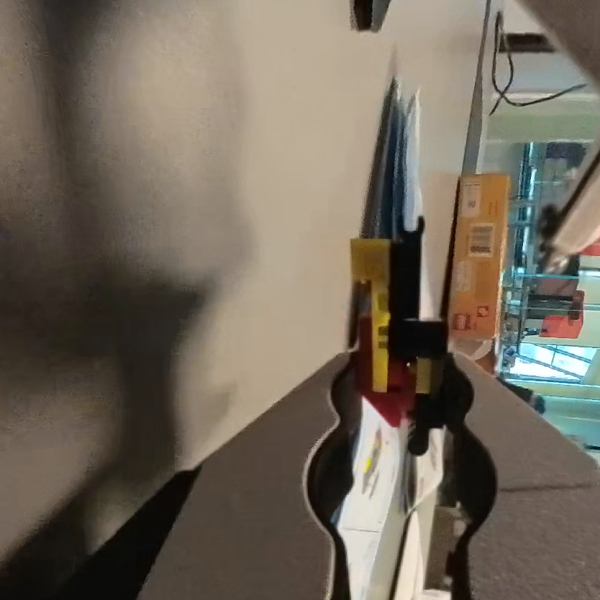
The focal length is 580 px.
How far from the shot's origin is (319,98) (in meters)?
0.196

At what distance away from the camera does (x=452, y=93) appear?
46.7 centimetres

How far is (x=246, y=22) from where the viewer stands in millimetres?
149

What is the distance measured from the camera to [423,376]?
124 millimetres

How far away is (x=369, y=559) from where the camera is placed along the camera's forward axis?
0.279 metres

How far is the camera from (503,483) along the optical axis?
0.084 m

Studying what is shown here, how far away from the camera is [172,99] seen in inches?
4.82
